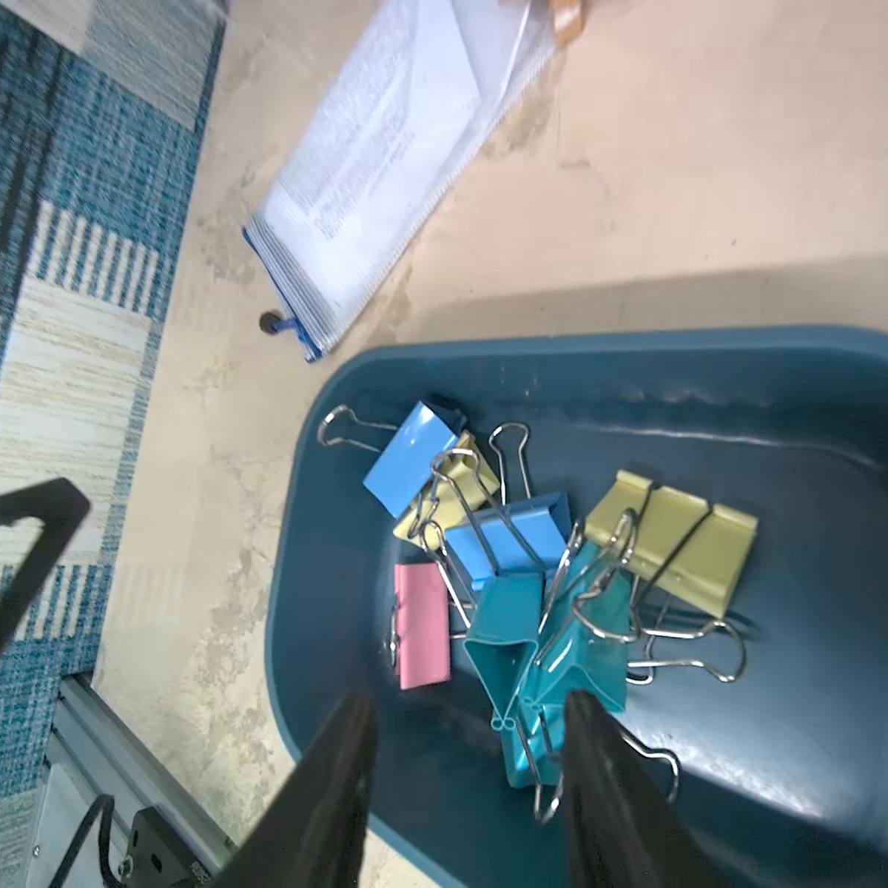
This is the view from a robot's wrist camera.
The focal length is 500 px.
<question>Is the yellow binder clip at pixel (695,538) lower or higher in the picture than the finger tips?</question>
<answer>higher</answer>
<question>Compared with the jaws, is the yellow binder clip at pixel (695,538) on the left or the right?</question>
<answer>right</answer>
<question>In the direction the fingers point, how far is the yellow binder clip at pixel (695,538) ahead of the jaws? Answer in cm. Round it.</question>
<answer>8 centimetres</answer>
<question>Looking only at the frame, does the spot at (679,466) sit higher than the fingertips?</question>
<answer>yes</answer>
